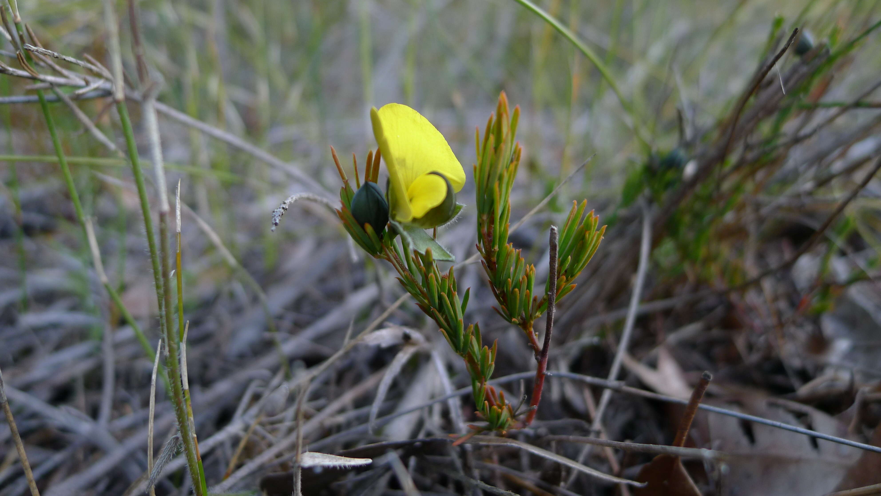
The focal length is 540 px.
What depth would a depth sensor at the camera report for the plant stem at pixel [547, 328] (centimetres)? Just the number.
Answer:
7.8
Give me the range from the camera to the pale dried leaf at pixel [331, 461]. Measure in centimetres. Just the number.
Answer:
8.5
Based on this photo, what's the distance between the pale dried leaf at pixel [331, 461] and the plant stem at pixel [547, 328] (centimetres)? Just the number.
Answer:
4.0
How far is the yellow flower from where the picture was taken (centimetres)? Just the number.
Answer:
7.6
Is the distance from the camera to pixel [713, 426] smaller than the distance from the camera to pixel [515, 278]? Answer yes or no.
Answer:
No.
How far into the scene is pixel [494, 181], counting from the camera (centimetres)? Just the number.
Answer:
6.8
Please tell me the depth of pixel [485, 179] as seen from the camera. Measure in centimetres. Just the number.
Answer:
6.9
